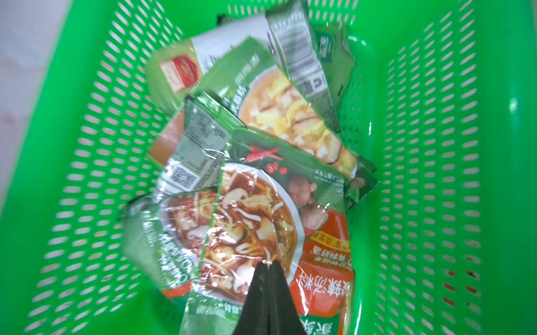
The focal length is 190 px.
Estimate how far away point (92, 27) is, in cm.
12.0
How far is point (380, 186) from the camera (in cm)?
16.7
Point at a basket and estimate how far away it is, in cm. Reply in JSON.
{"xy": [439, 115], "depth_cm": 12.6}
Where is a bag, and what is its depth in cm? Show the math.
Location: (278, 219)
Edges: (208, 230), (352, 267)
Span in pixels = √((352 - 208)² + (267 - 230)²) = 149 px
Real span ≈ 10.2 cm
Depth = focal length × real span / span in pixels = 190 × 10.2 / 149 = 13.0 cm
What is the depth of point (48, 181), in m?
0.106
